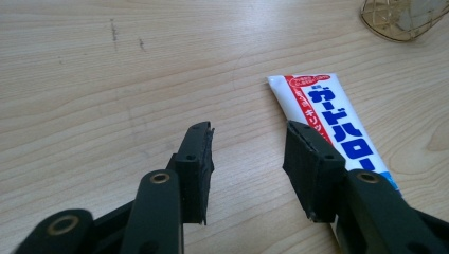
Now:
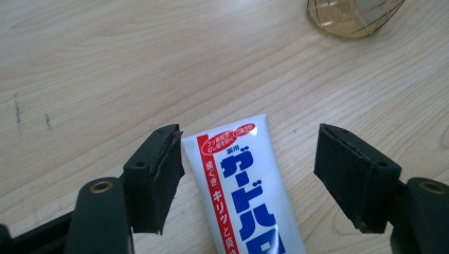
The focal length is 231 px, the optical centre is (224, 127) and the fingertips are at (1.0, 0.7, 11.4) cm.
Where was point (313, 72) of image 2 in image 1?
[367, 56]
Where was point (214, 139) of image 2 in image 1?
[299, 78]
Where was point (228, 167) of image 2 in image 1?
[315, 97]
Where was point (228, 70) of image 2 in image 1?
[299, 41]
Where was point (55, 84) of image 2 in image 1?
[149, 19]
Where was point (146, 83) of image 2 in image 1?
[231, 35]
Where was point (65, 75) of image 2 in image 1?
[158, 14]
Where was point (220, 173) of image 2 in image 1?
[309, 99]
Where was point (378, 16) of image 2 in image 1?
[423, 23]
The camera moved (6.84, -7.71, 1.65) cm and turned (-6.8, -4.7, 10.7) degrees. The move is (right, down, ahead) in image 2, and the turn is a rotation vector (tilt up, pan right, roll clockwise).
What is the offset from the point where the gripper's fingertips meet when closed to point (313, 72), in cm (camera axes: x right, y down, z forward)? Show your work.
In image 1: (367, 56)
Lens distortion: small
Corrected for the turn = (367, 56) rotated by (6.8, 4.7, -10.7) degrees = (383, -11)
Shift in y = -11 - 72 = -83 px
Pixels from centre = -11 - 127 = -138 px
Depth = (focal length * move down - pixels from centre * move ahead) / shift = (231 * (-7.71) - (-138) * 1.65) / (-83) = (-1781.01 - (-227.7)) / (-83) = -1553.31 / (-83) = 18.7 cm
Right of the camera = (x - centre x) * depth / focal length = (313 - 224) * 18.7 / 231 = 7.2 cm
Down from the camera = (y - centre y) * depth / focal length = (72 - 127) * 18.7 / 231 = -4.5 cm
Offset = (right, down, depth) - fingertips = (7.2, -4.5, 18.7) - (1.0, 0.7, 11.4) = (6.2, -5.2, 7.3) cm
Would the fingertips close on that exact spot? no
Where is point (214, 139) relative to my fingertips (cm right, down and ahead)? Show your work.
In image 1: (299, 78)
Lens distortion: small
Corrected for the turn = (299, 78) rotated by (6.8, 4.7, -10.7) degrees = (310, 31)
Shift in y = 31 - 139 = -108 px
Pixels from centre = 31 - 127 = -96 px
Depth = (focal length * move down - pixels from centre * move ahead) / shift = (231 * (-7.71) - (-96) * 1.65) / (-108) = (-1781.01 - (-158.4)) / (-108) = -1622.61 / (-108) = 15.0 cm
Right of the camera = (x - centre x) * depth / focal length = (214 - 224) * 15.0 / 231 = -0.6 cm
Down from the camera = (y - centre y) * depth / focal length = (139 - 127) * 15.0 / 231 = 0.8 cm
Offset = (right, down, depth) - fingertips = (-0.6, 0.8, 15.0) - (1.0, 0.7, 11.4) = (-1.6, 0.1, 3.6) cm
Would the fingertips close on that exact spot? no
